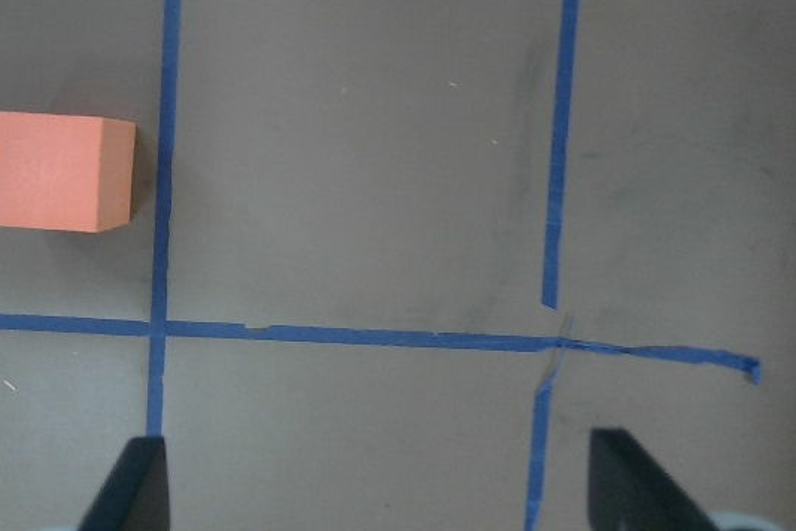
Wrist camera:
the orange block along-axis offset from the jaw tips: 216 millimeters
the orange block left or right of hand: left
